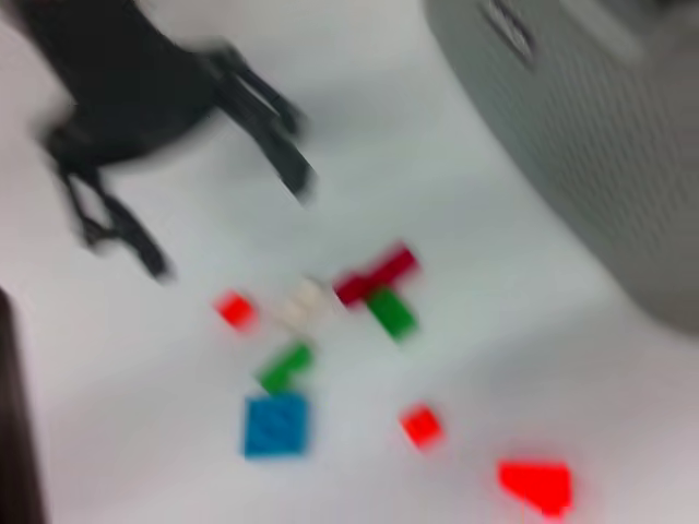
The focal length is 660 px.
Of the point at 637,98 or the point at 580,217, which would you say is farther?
the point at 580,217

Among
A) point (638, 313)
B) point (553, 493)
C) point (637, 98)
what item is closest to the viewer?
point (637, 98)

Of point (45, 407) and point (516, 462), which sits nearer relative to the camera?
point (516, 462)

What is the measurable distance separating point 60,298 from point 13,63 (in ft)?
0.783

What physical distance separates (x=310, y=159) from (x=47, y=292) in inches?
7.30

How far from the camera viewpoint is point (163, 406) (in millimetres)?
367

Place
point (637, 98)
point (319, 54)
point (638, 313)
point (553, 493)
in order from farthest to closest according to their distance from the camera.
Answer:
1. point (319, 54)
2. point (638, 313)
3. point (553, 493)
4. point (637, 98)

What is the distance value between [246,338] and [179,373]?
0.136ft

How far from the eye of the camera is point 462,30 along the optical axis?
38.3 centimetres

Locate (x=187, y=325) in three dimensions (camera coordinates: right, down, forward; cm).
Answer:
(-9.9, 3.6, 39.0)

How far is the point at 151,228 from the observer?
0.429 meters

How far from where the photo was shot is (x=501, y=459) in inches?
12.83

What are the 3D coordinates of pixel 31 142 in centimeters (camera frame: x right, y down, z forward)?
(-23.7, -9.0, 48.8)

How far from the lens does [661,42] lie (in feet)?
0.710

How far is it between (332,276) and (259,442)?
0.105 meters

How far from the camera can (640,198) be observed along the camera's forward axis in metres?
0.287

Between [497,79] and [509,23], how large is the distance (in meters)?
0.047

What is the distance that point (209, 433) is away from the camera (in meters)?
0.354

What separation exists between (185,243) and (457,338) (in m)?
0.182

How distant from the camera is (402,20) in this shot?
48.5 centimetres

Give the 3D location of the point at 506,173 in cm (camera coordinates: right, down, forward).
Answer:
(9.2, -5.6, 40.5)

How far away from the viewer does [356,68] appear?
0.469m

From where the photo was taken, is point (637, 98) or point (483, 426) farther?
point (483, 426)
